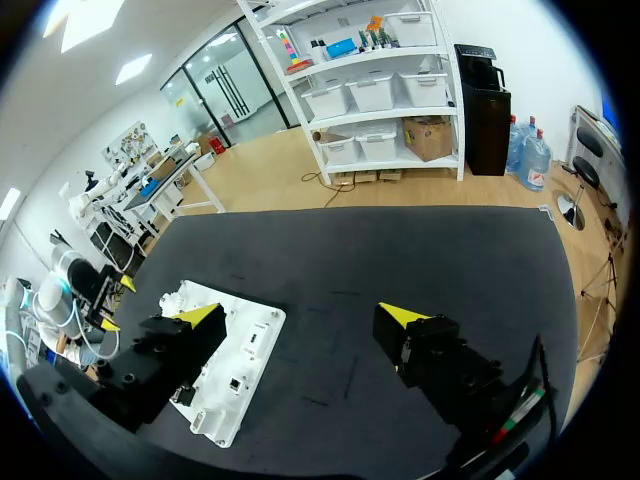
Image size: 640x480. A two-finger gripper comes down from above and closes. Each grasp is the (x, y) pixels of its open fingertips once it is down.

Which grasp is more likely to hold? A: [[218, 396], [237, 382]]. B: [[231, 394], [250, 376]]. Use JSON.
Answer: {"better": "B", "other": "finger_hits_object"}

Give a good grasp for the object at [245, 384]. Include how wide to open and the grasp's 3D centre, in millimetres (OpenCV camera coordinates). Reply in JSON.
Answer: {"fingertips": [[239, 402], [242, 373]], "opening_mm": 46, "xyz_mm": [-96, 217, 230]}

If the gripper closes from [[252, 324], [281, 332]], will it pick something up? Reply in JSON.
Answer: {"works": true}

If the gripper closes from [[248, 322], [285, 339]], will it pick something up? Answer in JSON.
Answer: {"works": true}

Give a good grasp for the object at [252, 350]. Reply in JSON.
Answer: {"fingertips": [[246, 330], [275, 356]]}

